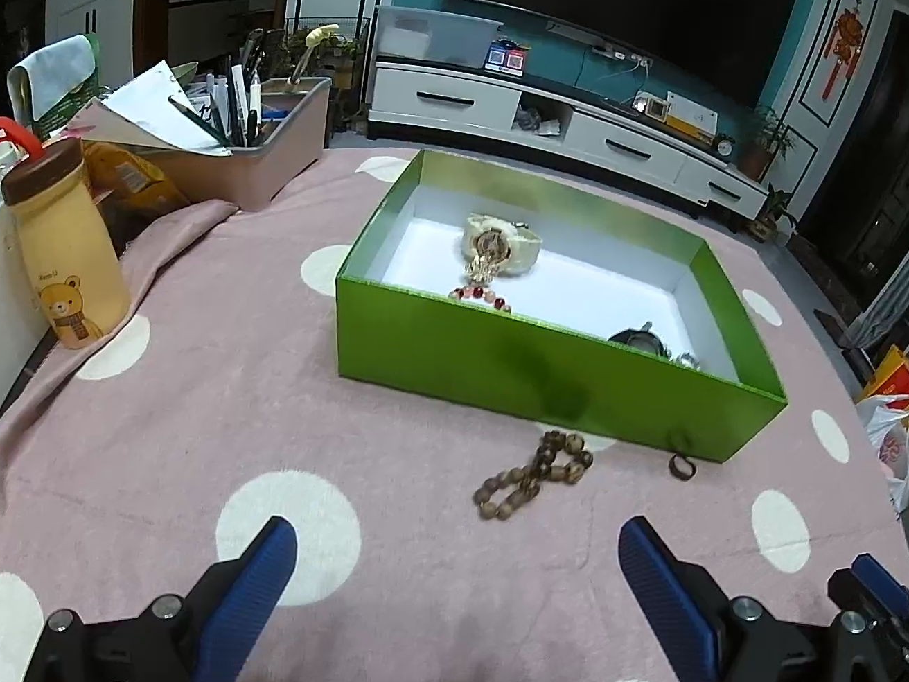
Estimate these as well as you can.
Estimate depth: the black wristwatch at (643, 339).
roughly 28.3 cm

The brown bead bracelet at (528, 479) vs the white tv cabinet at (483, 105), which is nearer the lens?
the brown bead bracelet

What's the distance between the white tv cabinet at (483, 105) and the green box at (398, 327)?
roughly 172.1 cm

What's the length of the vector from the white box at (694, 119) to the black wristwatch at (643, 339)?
roughly 223.2 cm

